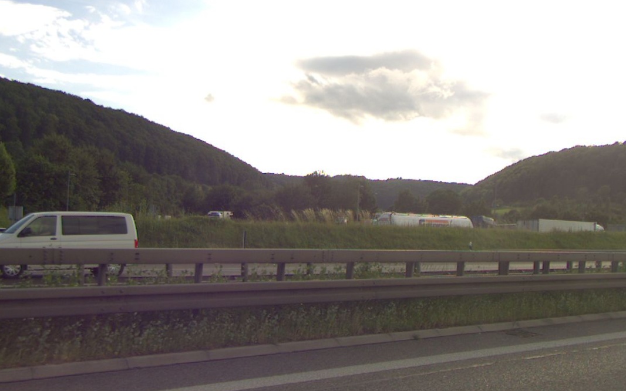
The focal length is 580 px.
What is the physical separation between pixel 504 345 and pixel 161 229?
1275 centimetres

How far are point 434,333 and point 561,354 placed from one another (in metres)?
1.65

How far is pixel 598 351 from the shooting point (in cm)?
801

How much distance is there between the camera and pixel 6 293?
226 inches

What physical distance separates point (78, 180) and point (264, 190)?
24.7 m

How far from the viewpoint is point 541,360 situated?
290 inches

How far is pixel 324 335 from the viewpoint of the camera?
780cm

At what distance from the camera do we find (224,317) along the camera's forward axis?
7472 mm

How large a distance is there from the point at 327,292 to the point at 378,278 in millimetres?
1022

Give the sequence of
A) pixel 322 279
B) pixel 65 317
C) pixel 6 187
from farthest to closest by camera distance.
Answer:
pixel 6 187 → pixel 322 279 → pixel 65 317

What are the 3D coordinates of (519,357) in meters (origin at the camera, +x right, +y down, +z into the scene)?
(2.51, 1.92, 7.41)

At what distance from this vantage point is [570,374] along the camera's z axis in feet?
21.7

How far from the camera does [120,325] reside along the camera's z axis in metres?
6.55

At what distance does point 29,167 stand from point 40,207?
451 cm

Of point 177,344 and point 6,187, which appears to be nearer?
point 177,344

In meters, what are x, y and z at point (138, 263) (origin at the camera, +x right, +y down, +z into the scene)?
(-2.46, 0.93, 7.89)

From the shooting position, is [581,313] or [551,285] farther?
[551,285]

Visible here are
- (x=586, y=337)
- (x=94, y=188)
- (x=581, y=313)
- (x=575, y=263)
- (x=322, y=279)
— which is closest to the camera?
(x=322, y=279)

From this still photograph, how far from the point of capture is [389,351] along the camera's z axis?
24.1ft

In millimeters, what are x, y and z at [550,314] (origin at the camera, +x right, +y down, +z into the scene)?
(4233, 2093, 10976)

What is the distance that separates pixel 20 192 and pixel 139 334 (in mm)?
61568

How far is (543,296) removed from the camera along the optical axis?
39.1 ft

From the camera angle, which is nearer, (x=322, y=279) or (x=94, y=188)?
(x=322, y=279)
